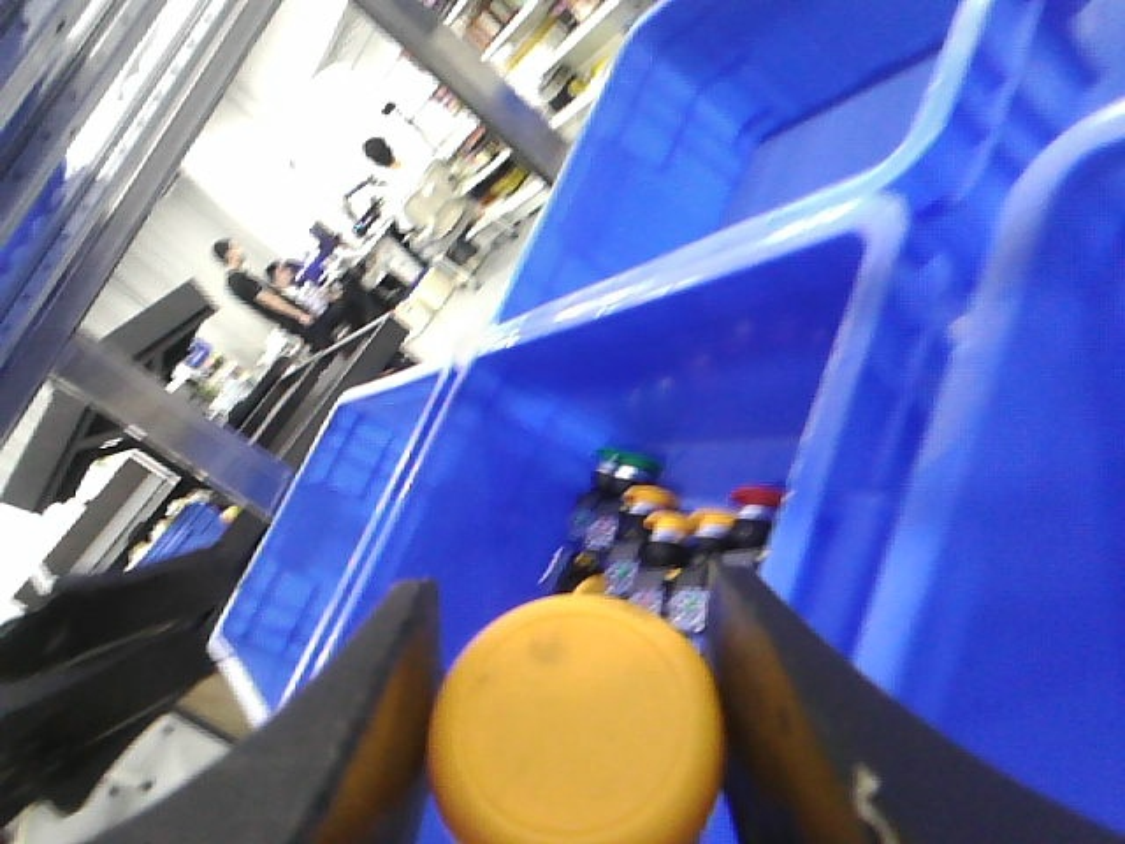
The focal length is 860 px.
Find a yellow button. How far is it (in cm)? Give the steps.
Location: (579, 741)
Edge pixels: (435, 710), (721, 710)
Span in pixels = 721 - 435 = 286 px
Real span ~ 3.3 cm
Distance = focal length * real span / span in pixels = 860 * 3.3 / 286 = 9.9 cm
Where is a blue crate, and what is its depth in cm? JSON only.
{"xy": [424, 477], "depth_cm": 63.1}
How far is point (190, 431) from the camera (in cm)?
105.8
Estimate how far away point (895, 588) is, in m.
0.219
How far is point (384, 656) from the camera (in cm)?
9.1
